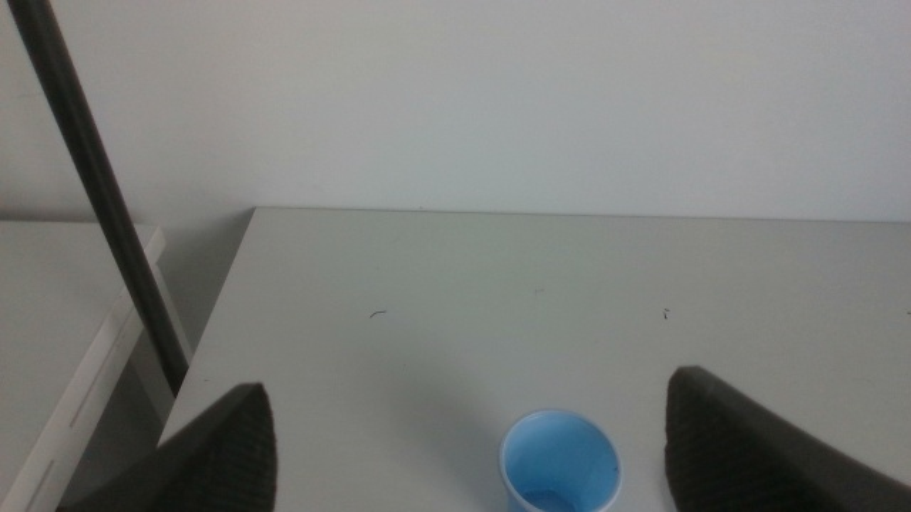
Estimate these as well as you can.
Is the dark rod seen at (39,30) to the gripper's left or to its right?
left
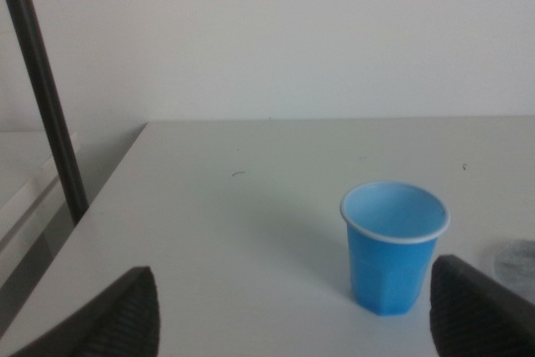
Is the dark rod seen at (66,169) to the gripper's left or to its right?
left
